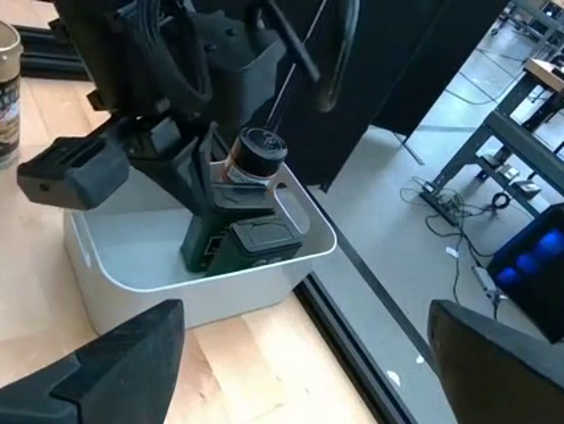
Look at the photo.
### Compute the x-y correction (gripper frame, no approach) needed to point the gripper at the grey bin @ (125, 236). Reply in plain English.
The in-plane displacement from the gripper axis to the grey bin @ (125, 236) amounts to 13.4 cm to the left and 7.3 cm down.

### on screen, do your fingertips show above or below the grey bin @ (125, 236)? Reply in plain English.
The fingertips appear below the grey bin @ (125, 236) in the photo.

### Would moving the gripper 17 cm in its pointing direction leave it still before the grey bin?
Yes.

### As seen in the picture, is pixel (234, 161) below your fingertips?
No.

